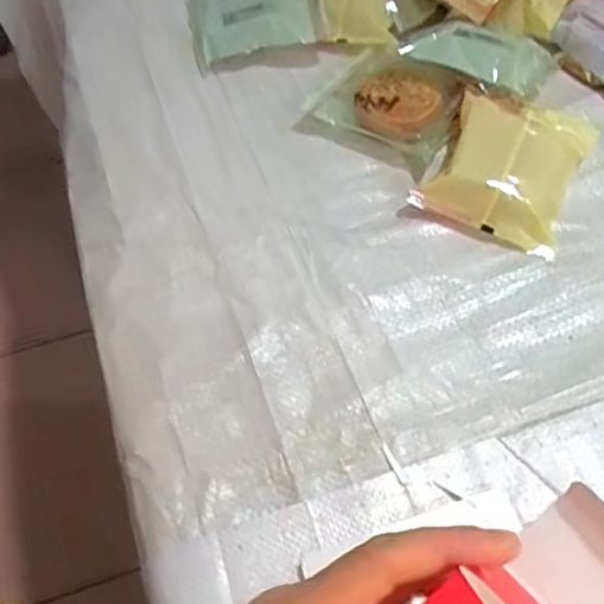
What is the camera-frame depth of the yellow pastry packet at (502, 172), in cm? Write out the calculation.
Edges: (410, 190), (553, 244)
True size across the view ≈ 11.9 cm
Size in the image = √((553 − 410)² + (244 − 190)²) = 153 px
Focal length ≈ 710 px
Distance = focal length × true size ÷ size in the image = 710 × 11.9 ÷ 153 = 55.2 cm
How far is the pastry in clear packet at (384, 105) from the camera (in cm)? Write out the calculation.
Edges: (328, 85), (449, 142)
True size across the view ≈ 11.0 cm
Size in the image = √((449 − 328)² + (142 − 85)²) = 134 px
Distance = focal length × true size ÷ size in the image = 710 × 11.0 ÷ 134 = 58.3 cm
